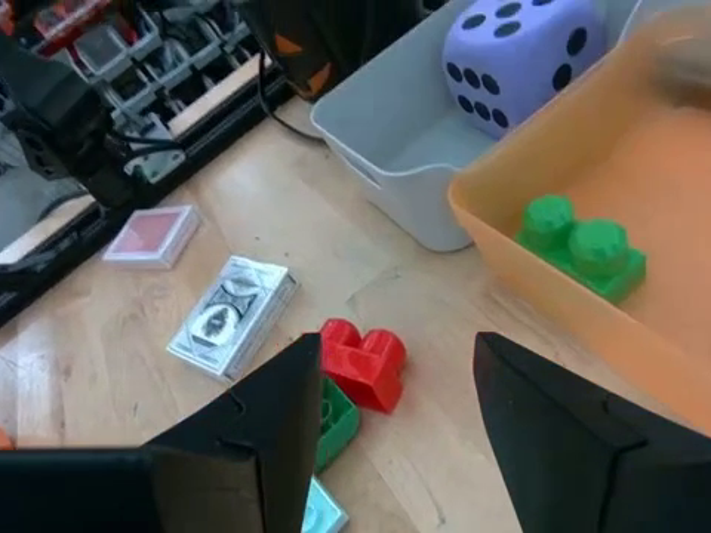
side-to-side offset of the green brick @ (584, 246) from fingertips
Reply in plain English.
Measured sideways from the fingers, the position of the green brick @ (584, 246) is 10.3 centimeters right.

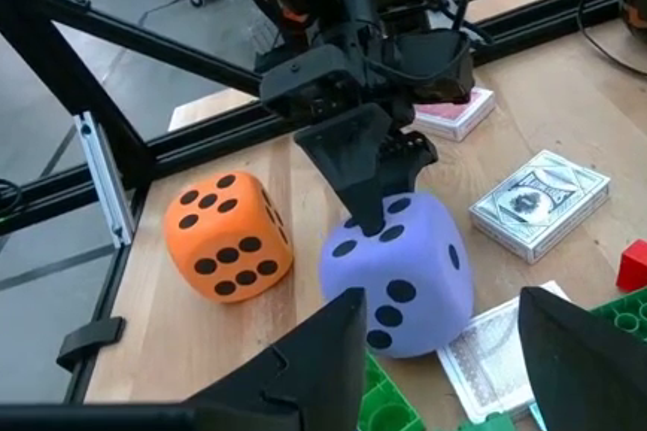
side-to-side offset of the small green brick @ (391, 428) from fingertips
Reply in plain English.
Measured sideways from the fingers, the position of the small green brick @ (391, 428) is 1.4 centimeters left.

